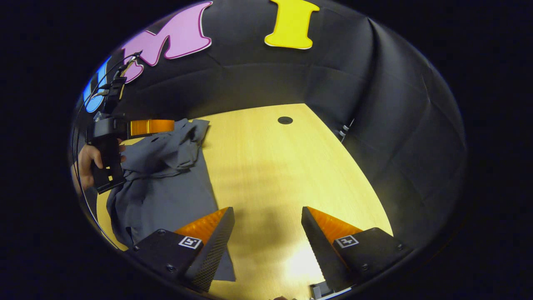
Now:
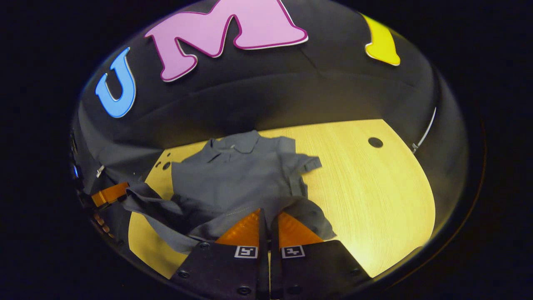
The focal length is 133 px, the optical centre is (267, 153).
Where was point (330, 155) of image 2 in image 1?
[236, 132]
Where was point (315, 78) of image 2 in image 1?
[221, 72]
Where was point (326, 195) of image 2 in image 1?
[221, 161]
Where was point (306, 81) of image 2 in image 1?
[214, 74]
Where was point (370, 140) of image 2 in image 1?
[280, 118]
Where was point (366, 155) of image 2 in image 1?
[270, 130]
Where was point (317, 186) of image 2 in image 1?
[216, 155]
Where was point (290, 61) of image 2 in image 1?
[200, 62]
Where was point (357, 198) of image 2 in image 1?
[249, 163]
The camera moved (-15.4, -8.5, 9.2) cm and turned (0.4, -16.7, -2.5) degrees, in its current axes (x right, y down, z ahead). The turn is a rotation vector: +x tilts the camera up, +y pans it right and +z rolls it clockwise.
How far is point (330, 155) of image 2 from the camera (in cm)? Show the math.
Same point in image 1: (236, 132)
Lens distortion: too large to triangulate
Depth by eye ≈ 35.4 cm
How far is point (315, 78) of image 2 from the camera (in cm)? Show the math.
Same point in image 1: (221, 72)
Lens distortion: too large to triangulate
Depth by eye ≈ 27.2 cm
